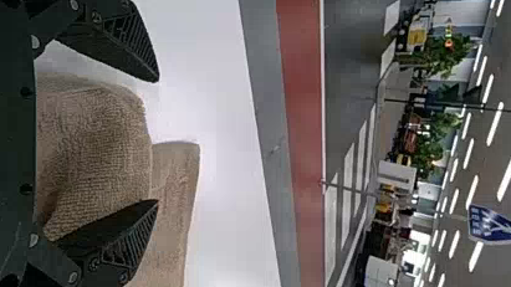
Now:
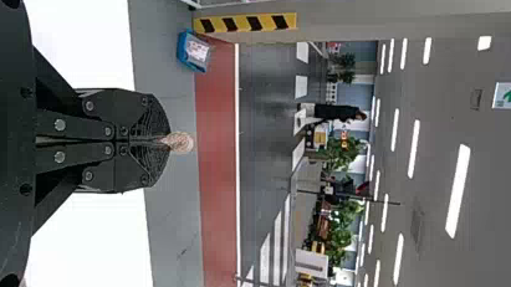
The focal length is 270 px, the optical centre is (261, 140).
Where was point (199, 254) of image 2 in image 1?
[287, 157]
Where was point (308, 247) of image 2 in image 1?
[393, 160]
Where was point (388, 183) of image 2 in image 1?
[507, 87]
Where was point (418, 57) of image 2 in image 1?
out of view
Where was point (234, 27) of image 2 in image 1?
out of view
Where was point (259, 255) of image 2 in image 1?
[343, 163]
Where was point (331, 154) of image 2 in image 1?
[429, 57]
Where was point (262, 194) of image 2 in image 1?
[348, 101]
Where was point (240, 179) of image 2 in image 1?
[325, 83]
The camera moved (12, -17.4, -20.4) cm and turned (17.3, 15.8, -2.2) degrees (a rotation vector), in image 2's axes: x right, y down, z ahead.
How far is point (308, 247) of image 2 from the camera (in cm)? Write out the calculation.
In image 1: (393, 160)
Lens distortion: small
Without the rotation = (393, 160) rotated by (-17.3, -15.8, 2.2) degrees = (313, 245)
Shift in x = 313 − 308 = 5 px, too small to triangulate
Depth ≈ 976.2 cm
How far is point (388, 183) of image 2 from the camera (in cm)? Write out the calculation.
In image 1: (507, 87)
Lens distortion: small
Without the rotation = (507, 87) rotated by (-17.3, -15.8, 2.2) degrees = (395, 178)
Shift in x = 395 − 388 = 7 px, too small to triangulate
Depth ≈ 849.8 cm
